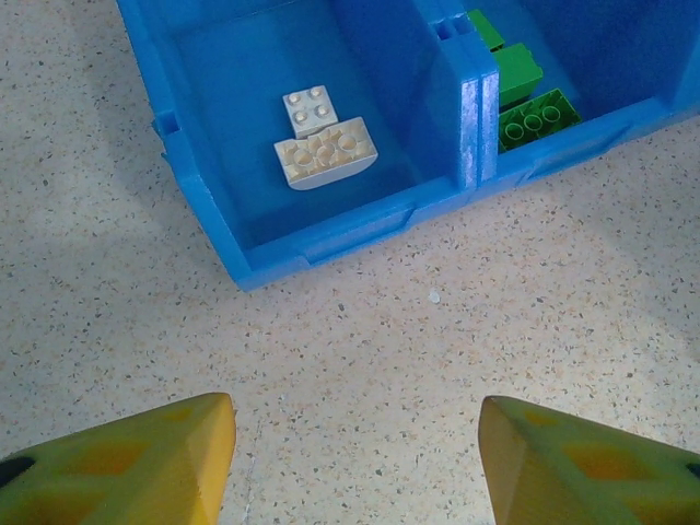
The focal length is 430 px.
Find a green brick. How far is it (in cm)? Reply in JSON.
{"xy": [521, 73], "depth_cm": 29.9}
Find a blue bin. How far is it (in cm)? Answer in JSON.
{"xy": [407, 66], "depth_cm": 25.3}
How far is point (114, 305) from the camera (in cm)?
28.4
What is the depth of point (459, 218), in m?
0.307
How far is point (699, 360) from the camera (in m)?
0.283
